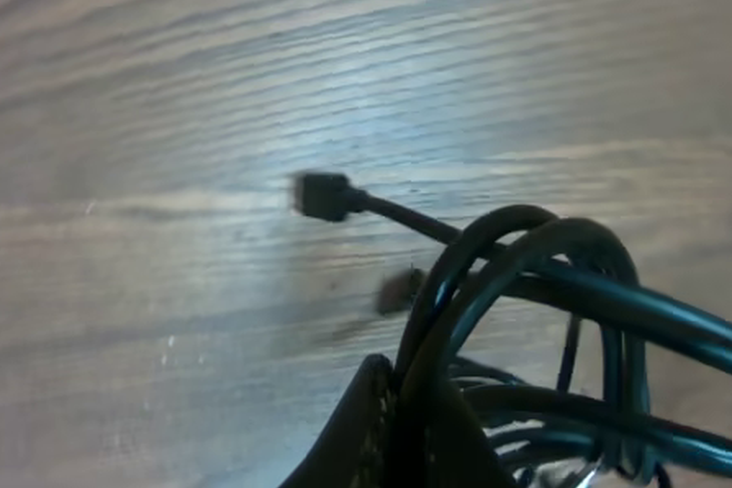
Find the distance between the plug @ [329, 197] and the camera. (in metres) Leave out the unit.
0.316

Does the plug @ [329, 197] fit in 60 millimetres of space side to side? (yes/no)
Yes.

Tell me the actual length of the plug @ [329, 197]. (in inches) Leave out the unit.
1.6

